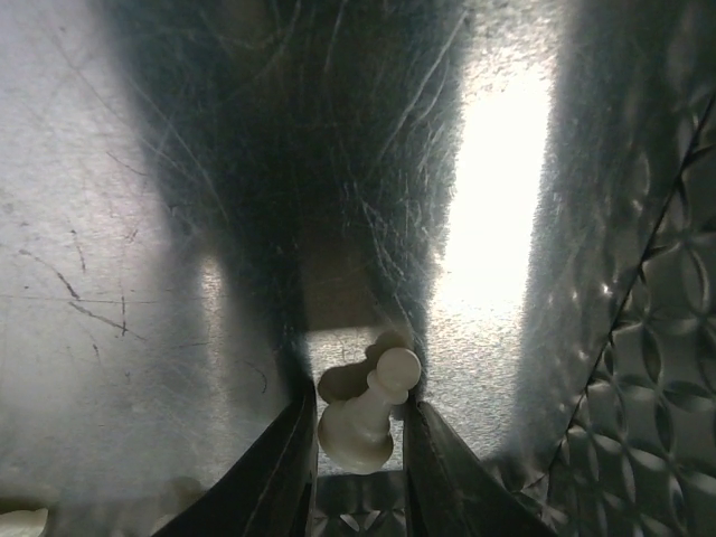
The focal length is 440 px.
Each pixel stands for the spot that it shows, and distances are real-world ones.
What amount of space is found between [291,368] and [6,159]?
0.06 metres

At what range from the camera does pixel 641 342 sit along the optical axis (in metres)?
0.08

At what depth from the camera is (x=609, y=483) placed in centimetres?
9.3

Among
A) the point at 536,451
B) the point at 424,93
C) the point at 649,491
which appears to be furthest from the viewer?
the point at 536,451

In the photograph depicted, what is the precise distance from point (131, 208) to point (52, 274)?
0.02 metres

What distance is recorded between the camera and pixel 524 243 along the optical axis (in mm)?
74

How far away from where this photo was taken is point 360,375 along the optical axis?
89mm

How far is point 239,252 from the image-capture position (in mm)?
69

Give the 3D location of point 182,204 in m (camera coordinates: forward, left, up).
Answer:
(0.064, 0.026, 0.010)

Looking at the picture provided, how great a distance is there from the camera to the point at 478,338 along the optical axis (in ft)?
0.28

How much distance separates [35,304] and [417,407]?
0.229ft

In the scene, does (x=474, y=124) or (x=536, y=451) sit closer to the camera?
(x=474, y=124)

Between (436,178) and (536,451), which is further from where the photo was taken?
(536,451)

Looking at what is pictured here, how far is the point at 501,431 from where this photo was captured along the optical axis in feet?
0.35

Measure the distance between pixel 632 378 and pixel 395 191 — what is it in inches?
2.33

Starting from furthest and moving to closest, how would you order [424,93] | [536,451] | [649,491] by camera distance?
[536,451]
[649,491]
[424,93]

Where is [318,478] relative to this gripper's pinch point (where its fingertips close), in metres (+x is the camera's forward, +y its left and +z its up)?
(0.015, 0.011, -0.019)

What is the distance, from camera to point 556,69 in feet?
0.19

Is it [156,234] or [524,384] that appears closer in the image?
[156,234]

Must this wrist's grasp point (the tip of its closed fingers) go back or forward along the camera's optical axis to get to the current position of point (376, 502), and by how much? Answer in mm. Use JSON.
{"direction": "forward", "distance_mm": 25}

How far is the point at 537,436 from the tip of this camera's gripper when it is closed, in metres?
0.05

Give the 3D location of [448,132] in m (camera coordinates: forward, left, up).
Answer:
(0.061, -0.012, 0.019)

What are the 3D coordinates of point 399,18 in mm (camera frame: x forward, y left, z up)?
(52, -5, 30)

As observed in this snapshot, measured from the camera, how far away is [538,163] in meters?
0.07

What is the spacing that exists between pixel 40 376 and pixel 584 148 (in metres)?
0.10

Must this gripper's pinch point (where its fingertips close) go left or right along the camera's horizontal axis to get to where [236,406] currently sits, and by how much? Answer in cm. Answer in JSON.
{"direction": "left", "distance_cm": 2.7}

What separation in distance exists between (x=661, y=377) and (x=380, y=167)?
0.06 meters
